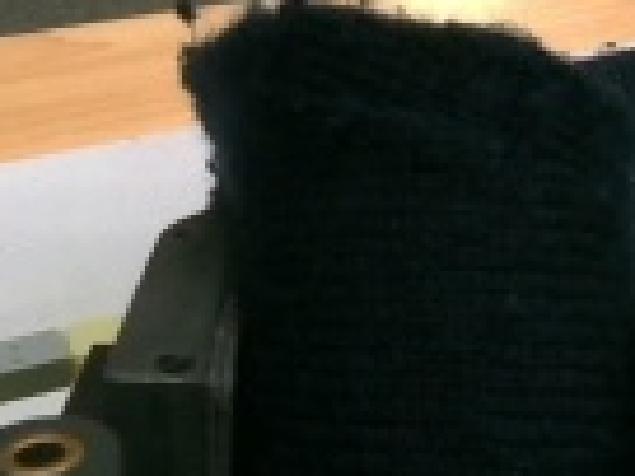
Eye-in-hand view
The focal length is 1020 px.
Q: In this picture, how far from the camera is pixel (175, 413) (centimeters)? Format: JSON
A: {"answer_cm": 8}
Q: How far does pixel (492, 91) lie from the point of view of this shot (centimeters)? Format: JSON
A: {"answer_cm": 9}
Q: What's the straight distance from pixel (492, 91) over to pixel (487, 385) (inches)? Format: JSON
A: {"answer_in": 1}
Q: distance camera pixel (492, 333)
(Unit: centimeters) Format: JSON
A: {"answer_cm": 8}
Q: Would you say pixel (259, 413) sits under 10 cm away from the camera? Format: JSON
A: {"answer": true}
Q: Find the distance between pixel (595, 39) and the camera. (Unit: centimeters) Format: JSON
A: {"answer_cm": 54}
